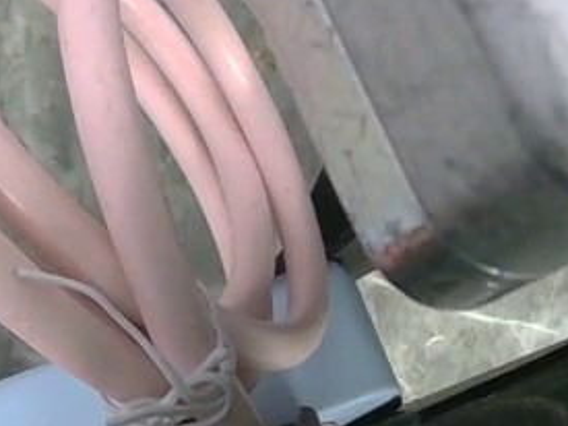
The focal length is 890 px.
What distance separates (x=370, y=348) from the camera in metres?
0.156

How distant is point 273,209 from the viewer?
158 mm

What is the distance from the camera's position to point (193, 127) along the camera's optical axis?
0.166 m

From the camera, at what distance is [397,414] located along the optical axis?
0.163 meters

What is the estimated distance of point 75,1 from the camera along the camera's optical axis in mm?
110

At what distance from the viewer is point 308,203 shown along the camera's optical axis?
0.158 meters

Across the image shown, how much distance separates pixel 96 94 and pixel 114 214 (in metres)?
0.014

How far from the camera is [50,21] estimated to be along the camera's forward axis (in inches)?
8.95

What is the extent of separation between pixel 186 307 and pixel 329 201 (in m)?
0.064

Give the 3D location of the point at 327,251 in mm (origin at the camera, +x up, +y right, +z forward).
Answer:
(-7, 8, 165)

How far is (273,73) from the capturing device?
245mm

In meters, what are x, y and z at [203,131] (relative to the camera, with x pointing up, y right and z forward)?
(0.014, -0.014, 0.162)

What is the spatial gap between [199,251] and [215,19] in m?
0.104

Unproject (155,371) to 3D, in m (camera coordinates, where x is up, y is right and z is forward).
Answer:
(-0.019, -0.015, 0.105)

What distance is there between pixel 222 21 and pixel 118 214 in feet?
0.196

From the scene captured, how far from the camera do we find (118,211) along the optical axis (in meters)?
0.101
